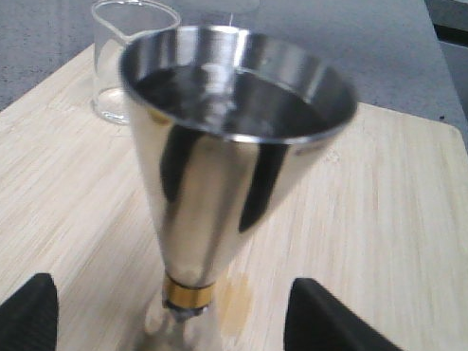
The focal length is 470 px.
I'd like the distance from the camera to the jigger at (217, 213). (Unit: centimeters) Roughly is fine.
9
